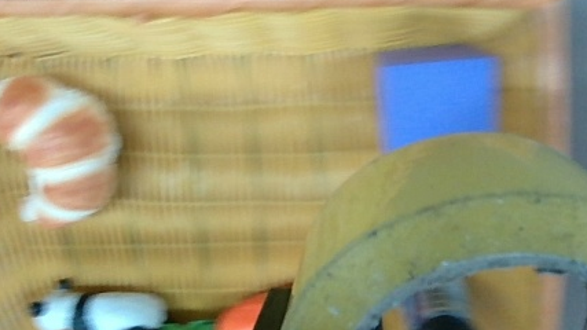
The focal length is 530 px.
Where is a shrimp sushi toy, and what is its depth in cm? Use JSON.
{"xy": [50, 147], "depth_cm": 31.2}
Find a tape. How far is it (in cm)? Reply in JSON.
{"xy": [488, 202], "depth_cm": 10.9}
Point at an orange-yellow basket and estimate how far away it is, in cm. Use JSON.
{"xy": [184, 30], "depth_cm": 31.2}
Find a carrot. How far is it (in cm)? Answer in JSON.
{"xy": [239, 318], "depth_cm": 36.7}
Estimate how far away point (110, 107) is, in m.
0.357
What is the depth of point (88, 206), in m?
0.337
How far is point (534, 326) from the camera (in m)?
0.337
